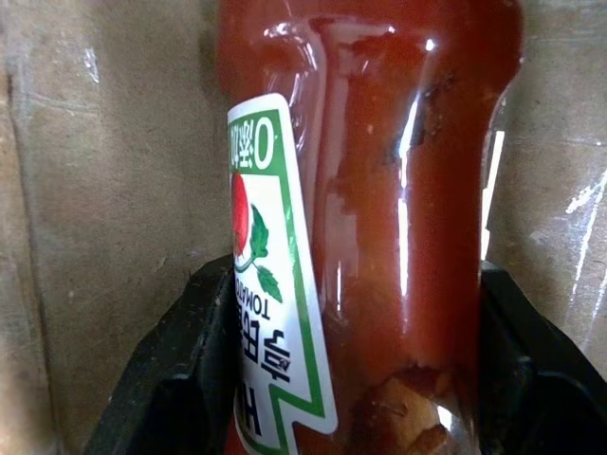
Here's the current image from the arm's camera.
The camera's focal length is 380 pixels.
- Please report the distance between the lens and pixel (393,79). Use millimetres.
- 60 mm.
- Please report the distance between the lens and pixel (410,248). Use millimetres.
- 62 mm.
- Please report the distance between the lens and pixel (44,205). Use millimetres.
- 76 mm.
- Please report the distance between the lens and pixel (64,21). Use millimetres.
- 75 mm.
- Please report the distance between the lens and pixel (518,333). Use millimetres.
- 65 mm.
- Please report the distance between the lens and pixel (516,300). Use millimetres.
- 72 mm.
